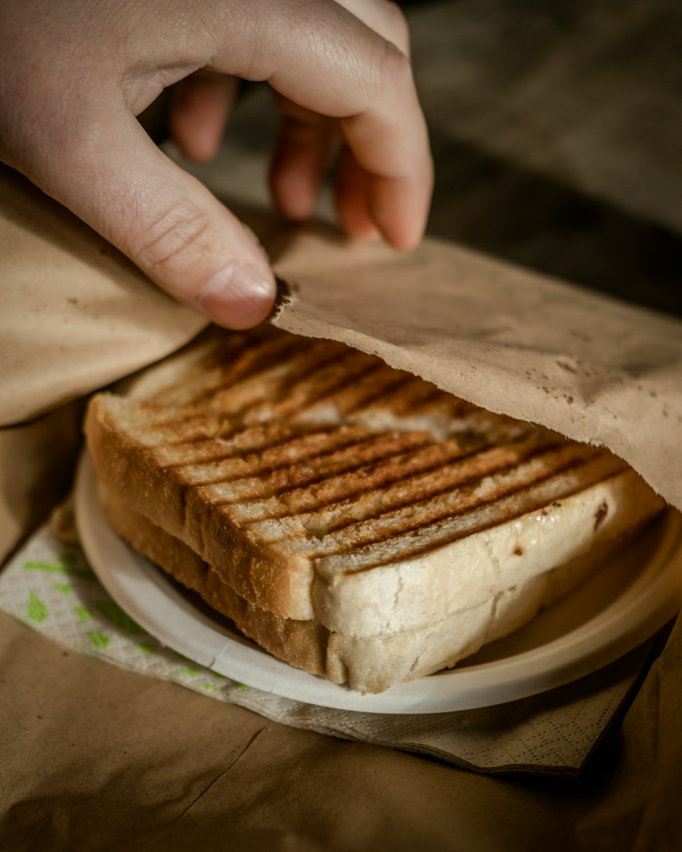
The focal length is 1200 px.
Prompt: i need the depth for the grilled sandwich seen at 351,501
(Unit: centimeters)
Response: 29.0 cm

